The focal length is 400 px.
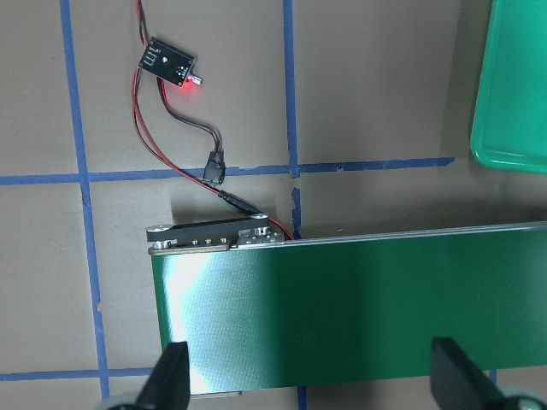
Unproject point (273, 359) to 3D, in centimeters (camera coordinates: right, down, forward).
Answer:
(-0.3, 15.7, 40.7)

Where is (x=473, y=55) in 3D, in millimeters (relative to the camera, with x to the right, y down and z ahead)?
(220, -168, 442)

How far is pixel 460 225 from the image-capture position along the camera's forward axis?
0.47 m

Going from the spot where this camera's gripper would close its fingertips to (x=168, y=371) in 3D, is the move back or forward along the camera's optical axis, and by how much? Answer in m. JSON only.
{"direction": "back", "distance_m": 0.037}

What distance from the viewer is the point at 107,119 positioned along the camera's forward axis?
440mm

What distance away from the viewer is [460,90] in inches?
17.58

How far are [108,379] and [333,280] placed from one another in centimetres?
30.8

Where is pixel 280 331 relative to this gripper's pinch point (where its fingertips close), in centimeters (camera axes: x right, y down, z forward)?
(-0.7, 7.0, 24.4)

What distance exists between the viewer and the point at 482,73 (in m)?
0.42

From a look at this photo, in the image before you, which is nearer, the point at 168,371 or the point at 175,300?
the point at 168,371

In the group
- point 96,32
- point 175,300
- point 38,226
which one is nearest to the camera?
point 175,300

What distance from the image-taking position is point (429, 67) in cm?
44.2

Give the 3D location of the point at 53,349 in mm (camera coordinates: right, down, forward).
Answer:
(-268, 173, 476)

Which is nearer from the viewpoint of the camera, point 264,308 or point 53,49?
point 264,308

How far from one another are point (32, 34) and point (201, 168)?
9.03 inches

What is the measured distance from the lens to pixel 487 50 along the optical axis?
41.9 cm

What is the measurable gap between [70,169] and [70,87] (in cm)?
9.0

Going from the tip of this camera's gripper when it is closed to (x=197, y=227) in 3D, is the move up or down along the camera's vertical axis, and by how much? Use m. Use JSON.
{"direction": "up", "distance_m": 0.036}

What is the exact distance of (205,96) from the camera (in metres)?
0.44

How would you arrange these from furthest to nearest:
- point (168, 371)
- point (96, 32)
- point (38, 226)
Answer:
1. point (38, 226)
2. point (96, 32)
3. point (168, 371)

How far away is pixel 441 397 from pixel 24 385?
20.66 inches

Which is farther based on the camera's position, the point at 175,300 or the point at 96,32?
the point at 96,32

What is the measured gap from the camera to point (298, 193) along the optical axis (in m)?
0.46

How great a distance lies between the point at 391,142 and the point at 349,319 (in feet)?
0.67

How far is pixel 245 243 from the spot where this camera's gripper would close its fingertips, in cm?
24.1

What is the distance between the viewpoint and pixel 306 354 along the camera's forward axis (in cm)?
40.8

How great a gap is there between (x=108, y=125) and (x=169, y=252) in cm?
16.7
